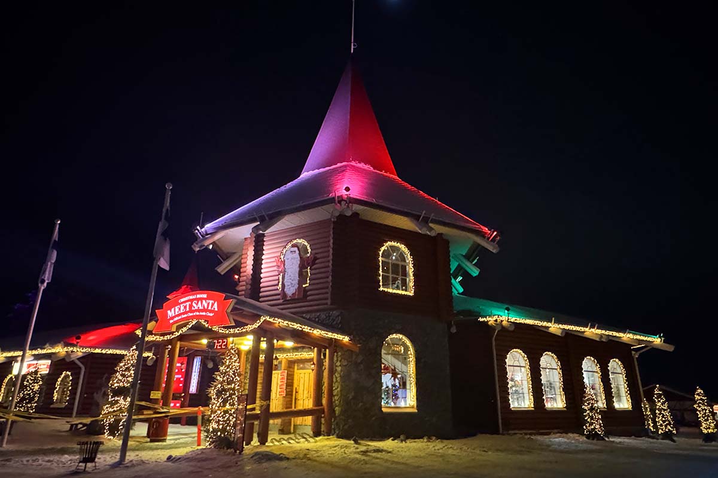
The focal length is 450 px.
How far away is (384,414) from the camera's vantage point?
13805mm

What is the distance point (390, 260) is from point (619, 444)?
9.79 m

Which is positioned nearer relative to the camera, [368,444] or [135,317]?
[368,444]

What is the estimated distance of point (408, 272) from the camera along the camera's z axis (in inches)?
632

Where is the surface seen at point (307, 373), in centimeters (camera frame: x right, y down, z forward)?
(-183, 484, 1617)

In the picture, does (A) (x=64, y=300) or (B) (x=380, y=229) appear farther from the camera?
(A) (x=64, y=300)

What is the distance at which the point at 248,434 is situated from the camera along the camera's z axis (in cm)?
1145

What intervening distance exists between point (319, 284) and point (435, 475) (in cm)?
770

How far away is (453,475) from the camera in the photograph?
8461 mm

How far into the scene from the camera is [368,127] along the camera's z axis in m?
20.8

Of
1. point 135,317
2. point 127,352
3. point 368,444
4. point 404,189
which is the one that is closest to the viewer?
point 368,444

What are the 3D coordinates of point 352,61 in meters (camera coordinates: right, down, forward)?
(-0.36, -9.27, 23.56)

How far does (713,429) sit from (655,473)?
13.3 metres

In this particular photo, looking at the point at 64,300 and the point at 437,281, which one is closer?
the point at 437,281

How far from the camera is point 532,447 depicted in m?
13.4

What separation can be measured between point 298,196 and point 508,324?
9.14 meters

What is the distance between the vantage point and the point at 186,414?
11695mm

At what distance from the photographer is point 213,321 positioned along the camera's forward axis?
1120 cm

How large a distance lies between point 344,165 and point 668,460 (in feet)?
45.8

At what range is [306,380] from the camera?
53.0 ft

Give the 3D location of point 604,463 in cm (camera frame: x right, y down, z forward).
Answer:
(562, 517, 1034)

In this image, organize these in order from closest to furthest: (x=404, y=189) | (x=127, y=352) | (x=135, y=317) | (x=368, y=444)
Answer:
(x=368, y=444)
(x=404, y=189)
(x=127, y=352)
(x=135, y=317)

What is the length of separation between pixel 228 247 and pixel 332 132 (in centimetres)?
694
